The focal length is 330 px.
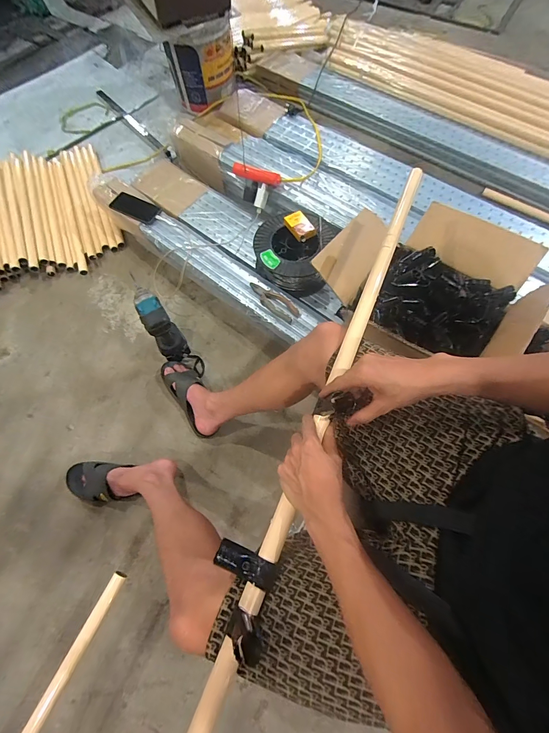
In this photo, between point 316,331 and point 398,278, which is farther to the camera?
point 398,278

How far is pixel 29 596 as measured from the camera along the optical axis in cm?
79.0

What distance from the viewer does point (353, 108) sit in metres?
1.360

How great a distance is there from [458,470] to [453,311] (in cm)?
48.1

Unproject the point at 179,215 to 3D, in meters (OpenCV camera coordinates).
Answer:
(-0.328, -0.523, 1.150)

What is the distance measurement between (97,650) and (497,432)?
3.085 feet

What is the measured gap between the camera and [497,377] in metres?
0.387

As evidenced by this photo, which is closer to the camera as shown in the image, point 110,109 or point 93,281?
point 93,281

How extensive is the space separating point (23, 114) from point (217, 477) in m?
1.783

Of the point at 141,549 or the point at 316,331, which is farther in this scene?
the point at 141,549

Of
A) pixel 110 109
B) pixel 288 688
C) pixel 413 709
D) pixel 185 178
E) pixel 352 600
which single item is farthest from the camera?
pixel 110 109

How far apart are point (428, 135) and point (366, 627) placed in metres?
1.559

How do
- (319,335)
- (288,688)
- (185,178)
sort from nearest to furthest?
(288,688), (319,335), (185,178)

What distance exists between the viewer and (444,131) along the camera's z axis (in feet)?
4.147

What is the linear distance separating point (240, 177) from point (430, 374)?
3.179 ft

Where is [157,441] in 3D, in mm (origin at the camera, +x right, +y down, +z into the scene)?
(-328, 210, 933)

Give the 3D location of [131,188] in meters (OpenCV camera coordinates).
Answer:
(-0.481, -0.596, 1.113)

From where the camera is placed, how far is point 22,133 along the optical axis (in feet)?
4.820

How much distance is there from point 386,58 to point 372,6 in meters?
0.799

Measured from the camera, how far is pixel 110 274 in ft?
3.798

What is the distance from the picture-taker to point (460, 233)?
85.3cm

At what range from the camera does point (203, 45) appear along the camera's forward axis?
1.230m

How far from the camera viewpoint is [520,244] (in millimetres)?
807
